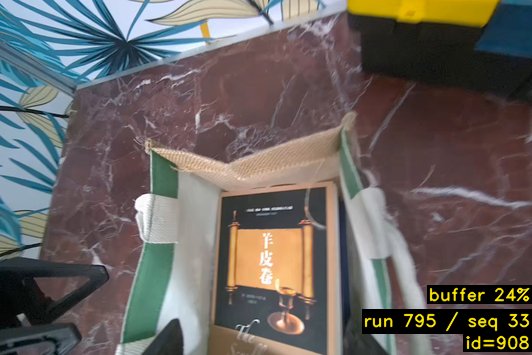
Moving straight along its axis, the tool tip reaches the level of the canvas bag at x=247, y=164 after 0.136 m.
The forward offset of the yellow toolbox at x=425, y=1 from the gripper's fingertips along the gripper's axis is 0.242 m.
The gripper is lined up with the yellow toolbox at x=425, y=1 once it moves 0.167 m right and 0.143 m up.
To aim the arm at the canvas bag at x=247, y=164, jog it 0.014 m left and 0.015 m up.
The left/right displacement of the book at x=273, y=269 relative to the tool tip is 0.011 m right.
